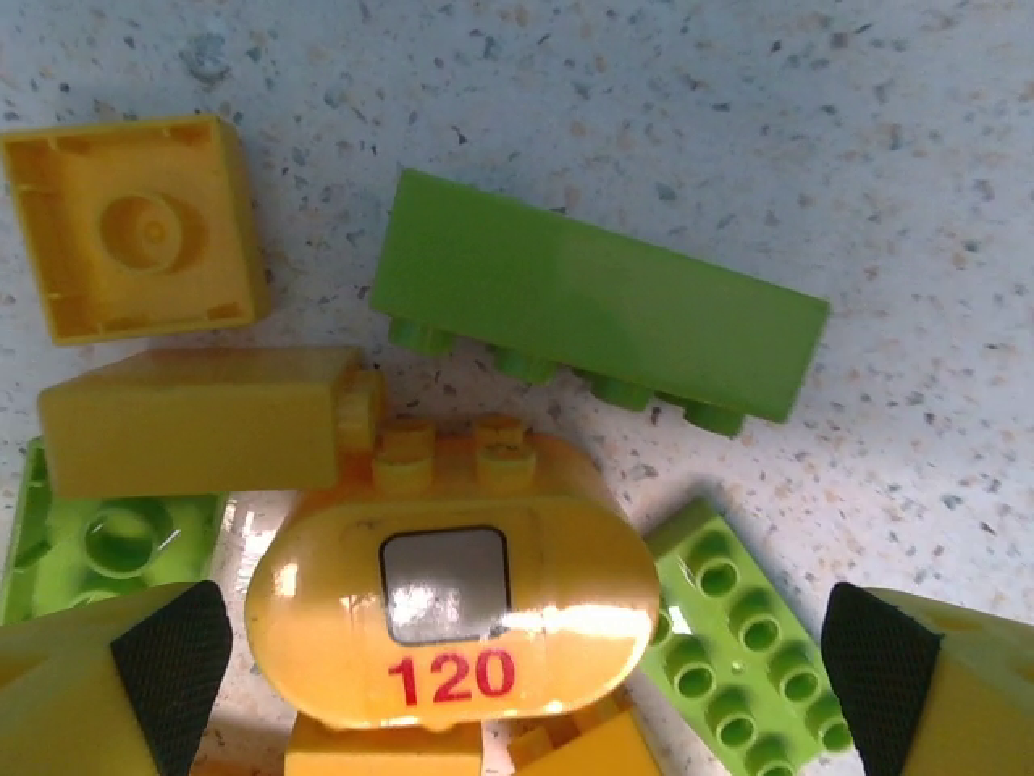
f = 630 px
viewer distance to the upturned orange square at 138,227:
4 inches.
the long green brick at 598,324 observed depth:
3 inches.
